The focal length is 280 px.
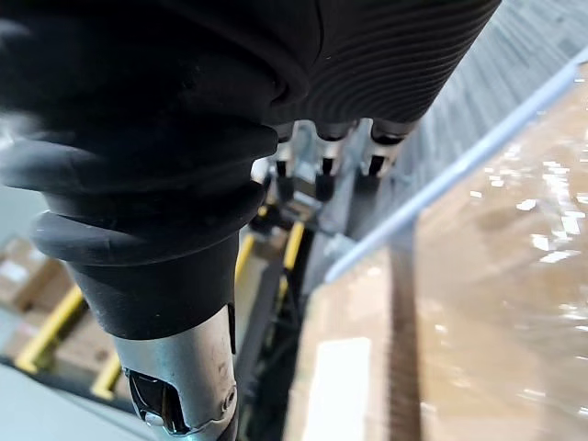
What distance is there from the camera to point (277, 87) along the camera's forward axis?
6.3 cm

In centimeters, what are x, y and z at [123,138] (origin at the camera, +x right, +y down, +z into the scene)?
(-2.6, -1.5, 4.4)

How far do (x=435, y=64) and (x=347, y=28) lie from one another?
30 millimetres

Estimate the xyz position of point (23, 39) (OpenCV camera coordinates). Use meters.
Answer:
(-0.035, -0.025, 0.035)

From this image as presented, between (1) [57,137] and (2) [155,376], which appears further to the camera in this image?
(2) [155,376]

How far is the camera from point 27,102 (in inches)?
1.60

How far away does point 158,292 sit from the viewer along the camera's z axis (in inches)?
2.47

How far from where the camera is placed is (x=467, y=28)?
0.212 ft

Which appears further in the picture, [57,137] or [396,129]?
[396,129]

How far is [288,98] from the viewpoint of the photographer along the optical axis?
0.232 ft

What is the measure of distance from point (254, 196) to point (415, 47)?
0.177 feet

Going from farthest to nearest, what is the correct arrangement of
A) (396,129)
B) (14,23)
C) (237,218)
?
(396,129) → (237,218) → (14,23)

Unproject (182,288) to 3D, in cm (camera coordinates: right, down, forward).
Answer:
(-2.4, 1.3, 6.4)

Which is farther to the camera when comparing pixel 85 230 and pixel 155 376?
pixel 155 376

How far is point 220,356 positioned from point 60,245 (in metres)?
0.051

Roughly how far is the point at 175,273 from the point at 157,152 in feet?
0.090

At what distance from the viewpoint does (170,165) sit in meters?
0.048

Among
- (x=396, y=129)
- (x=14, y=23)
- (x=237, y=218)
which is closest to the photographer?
(x=14, y=23)

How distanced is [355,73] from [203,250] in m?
0.061

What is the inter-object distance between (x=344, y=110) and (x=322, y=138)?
0.051 meters

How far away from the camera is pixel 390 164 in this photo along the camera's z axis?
147 millimetres

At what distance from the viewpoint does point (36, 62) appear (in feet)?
0.121

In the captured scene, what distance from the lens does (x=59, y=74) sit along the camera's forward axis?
0.126 feet
